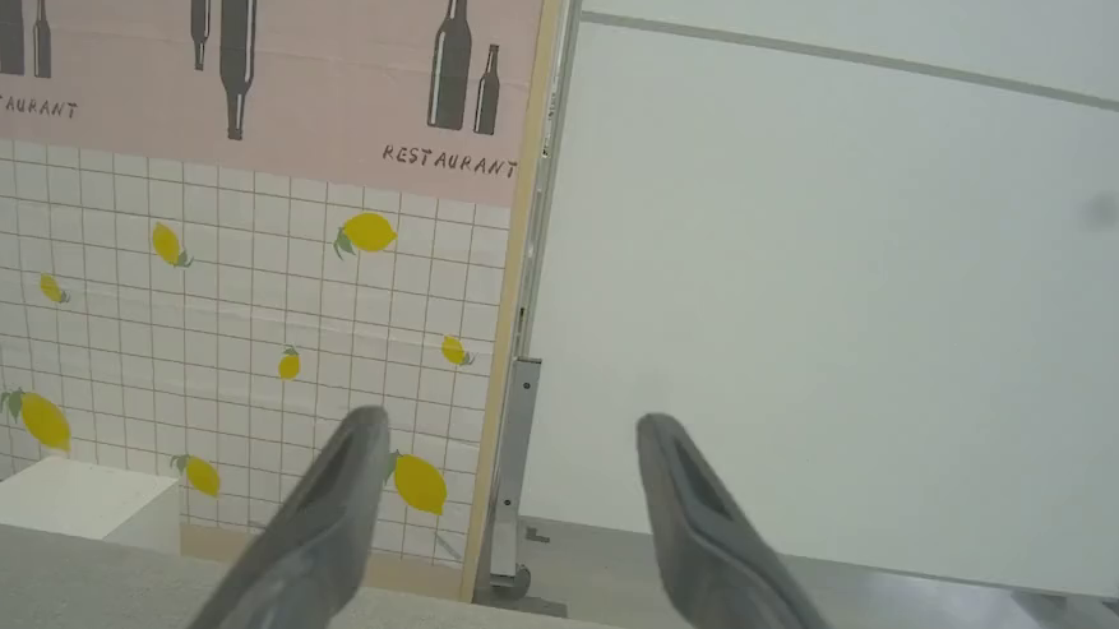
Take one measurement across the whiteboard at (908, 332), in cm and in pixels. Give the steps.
Real span ~ 81.7 cm
Opposite edges: (873, 565), (946, 81)
Apparent span = sqrt((946 - 873)**2 + (565 - 81)**2) = 489 px
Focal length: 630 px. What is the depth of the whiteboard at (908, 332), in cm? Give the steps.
Depth = focal length * real span / apparent span = 630 * 81.7 / 489 = 105.3 cm
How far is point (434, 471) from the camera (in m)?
0.94
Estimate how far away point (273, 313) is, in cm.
90.2
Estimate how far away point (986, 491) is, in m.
1.09
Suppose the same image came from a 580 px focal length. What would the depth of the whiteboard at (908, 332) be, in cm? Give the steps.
Depth = focal length * real span / apparent span = 580 * 81.7 / 489 = 96.9 cm
